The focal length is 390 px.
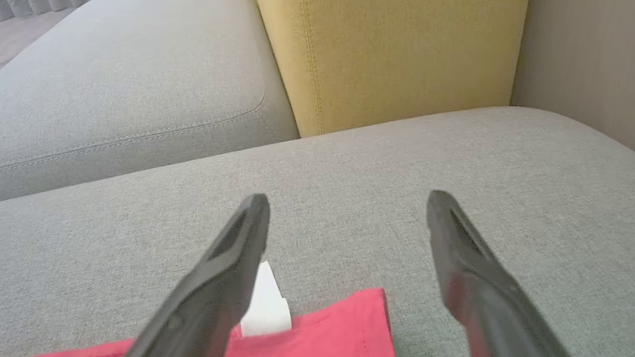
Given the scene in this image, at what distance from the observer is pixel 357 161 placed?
1.140 ft

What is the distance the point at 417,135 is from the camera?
1.250 feet

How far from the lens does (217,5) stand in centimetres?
100.7

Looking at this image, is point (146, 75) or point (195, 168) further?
point (146, 75)

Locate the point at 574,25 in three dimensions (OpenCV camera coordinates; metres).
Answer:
(0.298, -0.178, 0.430)

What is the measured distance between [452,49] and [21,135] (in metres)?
0.57

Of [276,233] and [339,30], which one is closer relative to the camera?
[276,233]

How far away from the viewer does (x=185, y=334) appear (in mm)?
69

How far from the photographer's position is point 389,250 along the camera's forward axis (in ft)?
0.82

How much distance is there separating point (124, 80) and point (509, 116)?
0.54 metres

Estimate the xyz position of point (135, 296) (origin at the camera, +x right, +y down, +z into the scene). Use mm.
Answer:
(-110, 71, 243)

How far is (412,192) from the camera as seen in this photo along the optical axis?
0.30 m

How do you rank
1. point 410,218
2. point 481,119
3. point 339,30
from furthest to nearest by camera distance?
point 339,30, point 481,119, point 410,218

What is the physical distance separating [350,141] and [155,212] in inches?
7.35

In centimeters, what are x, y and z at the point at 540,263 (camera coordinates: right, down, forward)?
(13.6, 5.2, 23.1)

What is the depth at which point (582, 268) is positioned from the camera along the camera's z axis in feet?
0.74

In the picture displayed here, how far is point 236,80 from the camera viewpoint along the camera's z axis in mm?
612

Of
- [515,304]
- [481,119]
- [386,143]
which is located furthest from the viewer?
[481,119]

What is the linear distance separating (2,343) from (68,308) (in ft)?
0.12

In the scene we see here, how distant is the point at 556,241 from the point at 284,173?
0.21 metres

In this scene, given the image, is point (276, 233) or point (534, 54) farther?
point (534, 54)

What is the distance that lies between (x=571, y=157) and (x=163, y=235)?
336 millimetres

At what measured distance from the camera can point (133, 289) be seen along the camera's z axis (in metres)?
0.25
